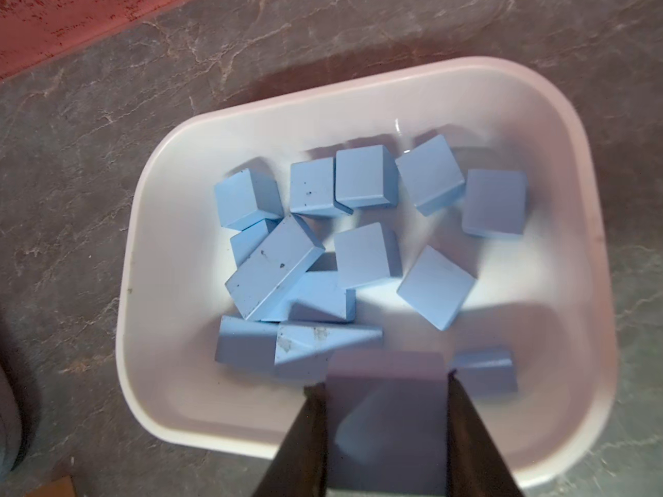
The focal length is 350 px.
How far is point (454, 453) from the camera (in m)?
0.07
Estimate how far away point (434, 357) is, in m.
0.09
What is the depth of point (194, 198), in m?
0.24
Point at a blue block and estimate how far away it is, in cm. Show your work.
Position in the image: (435, 288)
Edge pixels: (410, 269), (461, 306)
Size in the image = sqrt((461 - 410)**2 + (306 - 269)**2) = 63 px
Physical size ~ 3.0 cm
Depth = focal length * physical size / size in the image = 350 * 3.0 / 63 = 16.7 cm
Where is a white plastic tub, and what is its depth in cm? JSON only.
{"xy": [538, 305], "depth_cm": 18.5}
